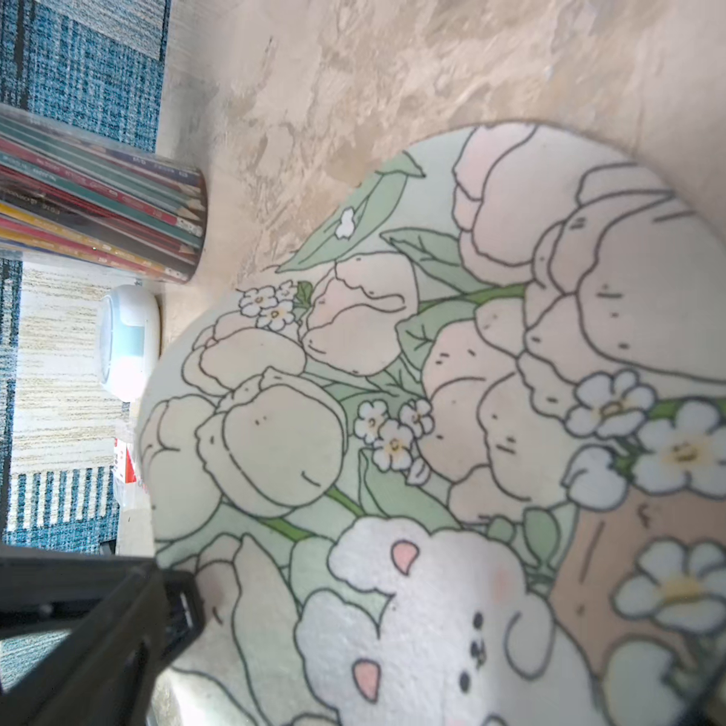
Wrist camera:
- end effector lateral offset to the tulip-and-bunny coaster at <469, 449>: 3.1 cm right.
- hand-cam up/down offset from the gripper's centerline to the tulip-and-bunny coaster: 2.5 cm up.
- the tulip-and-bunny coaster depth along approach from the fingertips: 1.8 cm.
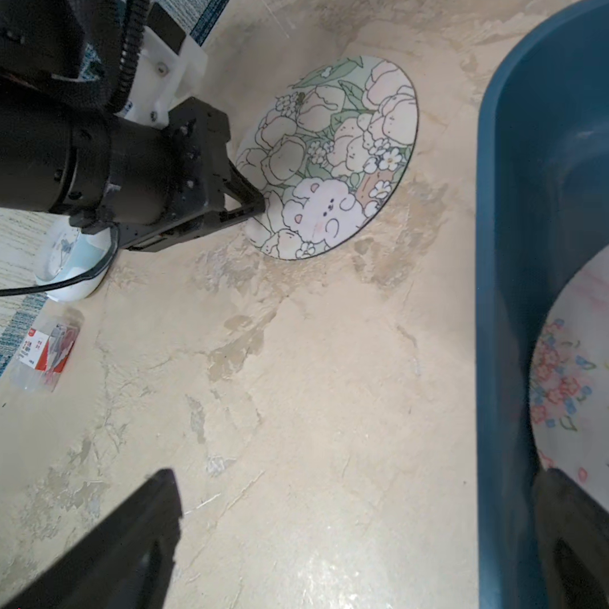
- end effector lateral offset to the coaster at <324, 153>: 3.0 cm left.
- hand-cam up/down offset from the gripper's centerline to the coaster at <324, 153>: 3.0 cm up.
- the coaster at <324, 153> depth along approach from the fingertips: 26.9 cm.
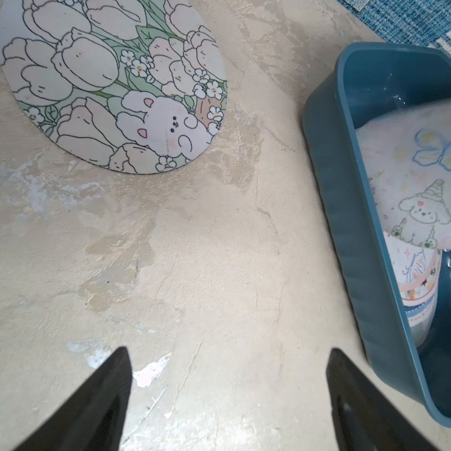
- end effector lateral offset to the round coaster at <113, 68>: 9.8 cm left.
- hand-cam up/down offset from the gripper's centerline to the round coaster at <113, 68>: 9.8 cm up.
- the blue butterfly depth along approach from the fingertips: 18.1 cm.
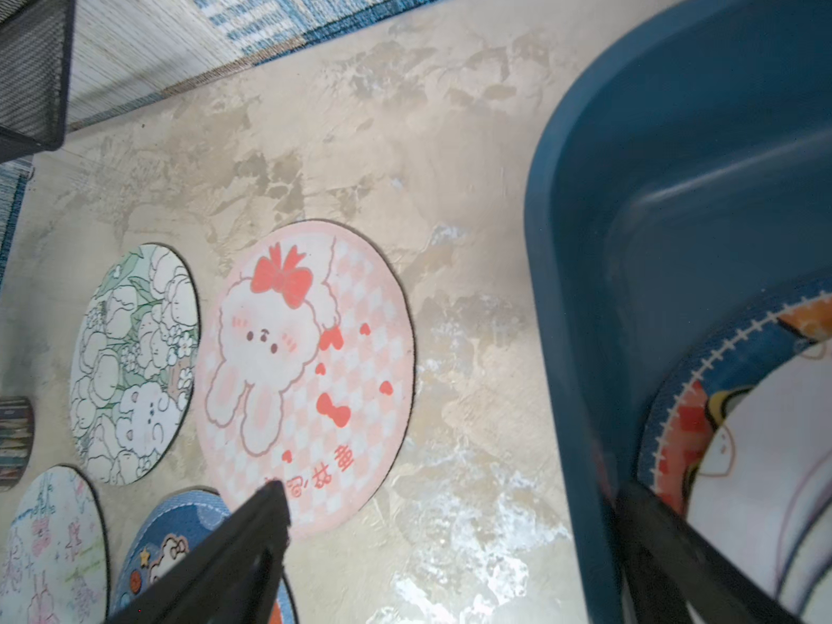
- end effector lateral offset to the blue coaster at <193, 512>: 17.7 cm left.
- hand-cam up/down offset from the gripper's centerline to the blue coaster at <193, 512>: 13.8 cm down.
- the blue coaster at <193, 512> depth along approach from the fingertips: 9.3 cm.
